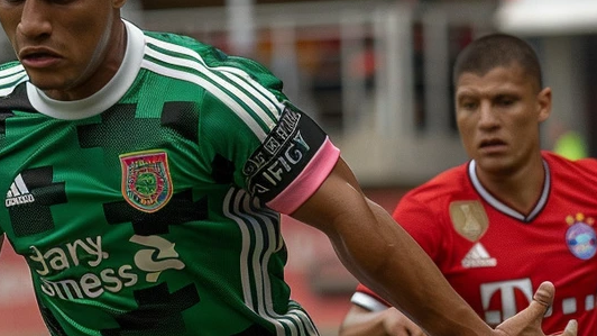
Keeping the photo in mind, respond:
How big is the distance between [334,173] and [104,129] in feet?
1.85

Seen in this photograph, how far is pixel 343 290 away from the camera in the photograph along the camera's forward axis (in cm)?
1635

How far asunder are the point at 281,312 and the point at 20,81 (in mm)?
886

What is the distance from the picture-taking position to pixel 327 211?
4.61 m

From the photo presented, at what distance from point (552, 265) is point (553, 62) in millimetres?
15439

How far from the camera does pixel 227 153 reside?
4644 mm

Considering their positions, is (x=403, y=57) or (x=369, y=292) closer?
(x=369, y=292)

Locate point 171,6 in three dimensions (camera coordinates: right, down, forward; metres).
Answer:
(-1.68, -2.13, 25.77)

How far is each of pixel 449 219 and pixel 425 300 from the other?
1893mm

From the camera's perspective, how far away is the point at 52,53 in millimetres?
4466

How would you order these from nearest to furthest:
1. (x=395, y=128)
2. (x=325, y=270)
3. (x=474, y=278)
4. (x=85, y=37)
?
(x=85, y=37) → (x=474, y=278) → (x=325, y=270) → (x=395, y=128)

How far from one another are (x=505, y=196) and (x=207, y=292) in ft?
6.34

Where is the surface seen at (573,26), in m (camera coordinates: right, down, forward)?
(2.83, -1.45, 20.37)

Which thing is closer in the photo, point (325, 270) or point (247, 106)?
point (247, 106)

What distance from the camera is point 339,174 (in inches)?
184

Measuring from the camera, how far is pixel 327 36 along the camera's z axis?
21.2 metres

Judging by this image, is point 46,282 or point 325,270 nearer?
point 46,282

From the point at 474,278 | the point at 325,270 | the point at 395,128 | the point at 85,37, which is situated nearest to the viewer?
the point at 85,37

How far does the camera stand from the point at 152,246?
471 cm

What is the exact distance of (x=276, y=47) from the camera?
69.8ft

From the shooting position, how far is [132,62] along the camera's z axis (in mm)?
4722

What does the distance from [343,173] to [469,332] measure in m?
0.50

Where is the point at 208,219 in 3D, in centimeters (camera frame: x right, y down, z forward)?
(-22, 13, 474)
